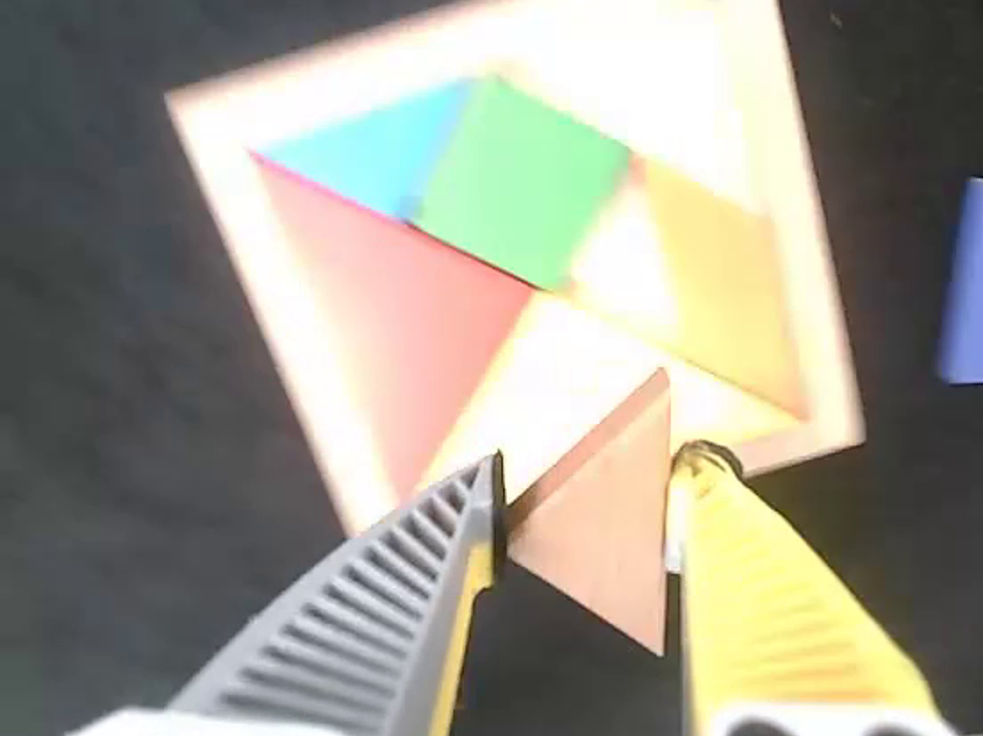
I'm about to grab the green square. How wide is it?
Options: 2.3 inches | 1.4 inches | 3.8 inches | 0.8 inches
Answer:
1.4 inches
